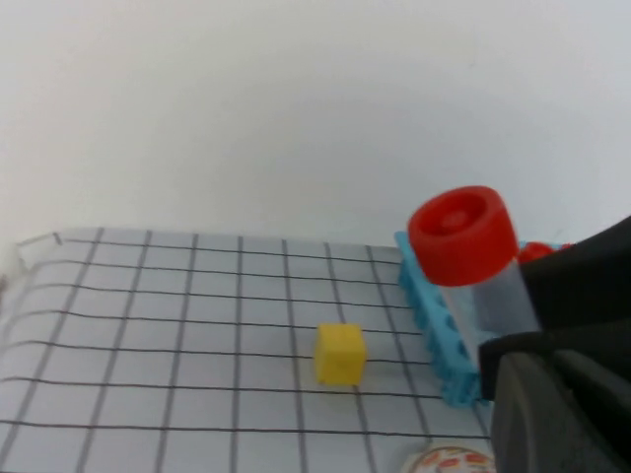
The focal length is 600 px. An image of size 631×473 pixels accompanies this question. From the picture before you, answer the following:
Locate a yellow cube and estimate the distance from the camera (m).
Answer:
(339, 353), 0.483 m

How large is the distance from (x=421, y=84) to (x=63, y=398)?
42.8cm

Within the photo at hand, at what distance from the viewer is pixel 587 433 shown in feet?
0.270

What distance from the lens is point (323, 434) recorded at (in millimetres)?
452

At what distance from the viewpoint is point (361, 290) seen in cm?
63.4

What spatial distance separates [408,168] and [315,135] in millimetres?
110

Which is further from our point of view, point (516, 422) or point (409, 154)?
point (409, 154)

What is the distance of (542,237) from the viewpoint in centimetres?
71.5

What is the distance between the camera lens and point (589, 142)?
0.653 metres

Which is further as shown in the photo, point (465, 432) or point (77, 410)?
point (465, 432)

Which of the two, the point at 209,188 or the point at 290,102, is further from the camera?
the point at 209,188

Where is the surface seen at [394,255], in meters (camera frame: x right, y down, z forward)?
(0.092, 0.015, 0.708)

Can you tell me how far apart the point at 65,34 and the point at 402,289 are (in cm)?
41.4

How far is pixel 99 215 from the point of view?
25.87 inches

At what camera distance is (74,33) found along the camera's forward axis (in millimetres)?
556

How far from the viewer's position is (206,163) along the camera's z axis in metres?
0.633

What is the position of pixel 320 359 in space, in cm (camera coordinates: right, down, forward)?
(0.3, 9.6, 49.4)

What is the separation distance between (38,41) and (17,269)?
0.831 feet
